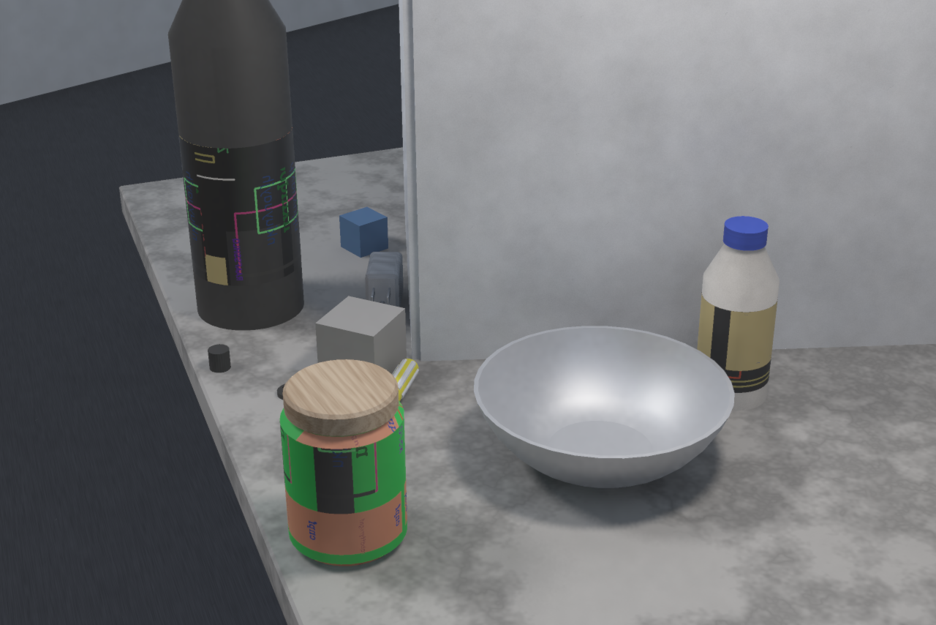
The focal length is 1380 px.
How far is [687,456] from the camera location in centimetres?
87.1

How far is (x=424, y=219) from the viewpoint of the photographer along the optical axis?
1010 millimetres

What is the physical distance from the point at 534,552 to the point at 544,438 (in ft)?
0.404

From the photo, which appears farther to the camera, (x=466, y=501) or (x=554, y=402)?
(x=554, y=402)

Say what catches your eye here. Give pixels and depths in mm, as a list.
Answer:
- jar (344,462): 799 mm
- charger (385,278): 1113 mm

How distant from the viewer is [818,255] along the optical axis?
1.043 meters

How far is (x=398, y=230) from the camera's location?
1.283 m

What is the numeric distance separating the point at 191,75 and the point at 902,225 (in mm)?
541

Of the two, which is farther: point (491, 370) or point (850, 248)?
point (850, 248)

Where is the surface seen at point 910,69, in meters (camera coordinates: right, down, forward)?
(0.314, -0.172, 0.980)

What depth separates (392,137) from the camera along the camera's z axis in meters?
3.325

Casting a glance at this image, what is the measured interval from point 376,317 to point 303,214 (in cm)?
32.4

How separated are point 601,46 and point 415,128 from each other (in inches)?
5.57

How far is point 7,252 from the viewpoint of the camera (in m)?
2.752

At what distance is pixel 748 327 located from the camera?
966 millimetres

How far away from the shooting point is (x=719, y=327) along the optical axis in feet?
3.192

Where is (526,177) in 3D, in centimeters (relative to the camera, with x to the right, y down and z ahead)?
(4.3, -9.8, 100.0)
